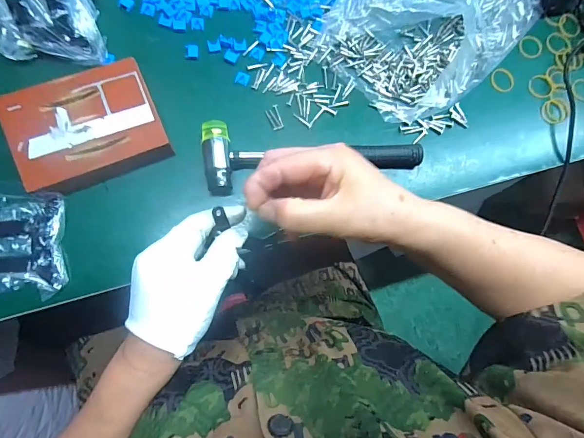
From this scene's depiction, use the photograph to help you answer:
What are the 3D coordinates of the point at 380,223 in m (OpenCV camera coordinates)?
(0.064, 0.003, 0.259)

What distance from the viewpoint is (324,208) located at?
0.254 meters

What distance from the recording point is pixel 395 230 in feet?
0.863

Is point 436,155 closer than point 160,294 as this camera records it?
No

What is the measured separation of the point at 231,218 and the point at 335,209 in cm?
9.8

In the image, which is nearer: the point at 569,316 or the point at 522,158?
the point at 569,316

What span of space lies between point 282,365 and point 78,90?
332mm

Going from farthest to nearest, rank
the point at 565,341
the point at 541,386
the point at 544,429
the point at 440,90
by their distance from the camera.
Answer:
the point at 440,90, the point at 565,341, the point at 541,386, the point at 544,429

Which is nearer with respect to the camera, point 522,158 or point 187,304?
point 187,304

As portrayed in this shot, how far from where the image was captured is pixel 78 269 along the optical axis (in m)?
0.358

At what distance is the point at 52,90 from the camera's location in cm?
36.0

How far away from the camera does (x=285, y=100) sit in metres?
0.413

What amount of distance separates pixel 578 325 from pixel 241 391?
26.0 centimetres

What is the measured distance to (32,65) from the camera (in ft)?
1.269

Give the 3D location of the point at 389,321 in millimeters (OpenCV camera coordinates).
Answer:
(321, 339, 1157)

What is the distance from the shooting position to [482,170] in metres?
0.428

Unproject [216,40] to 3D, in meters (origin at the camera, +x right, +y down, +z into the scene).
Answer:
(-0.087, -0.204, 0.415)

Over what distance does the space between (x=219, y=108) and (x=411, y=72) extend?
0.234m

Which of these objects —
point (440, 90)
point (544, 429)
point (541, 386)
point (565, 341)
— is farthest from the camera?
point (440, 90)

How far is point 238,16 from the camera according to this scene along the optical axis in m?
0.425

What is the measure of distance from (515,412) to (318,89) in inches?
14.03

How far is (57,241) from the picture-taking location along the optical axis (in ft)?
1.165

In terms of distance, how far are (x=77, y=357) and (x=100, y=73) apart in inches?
15.21
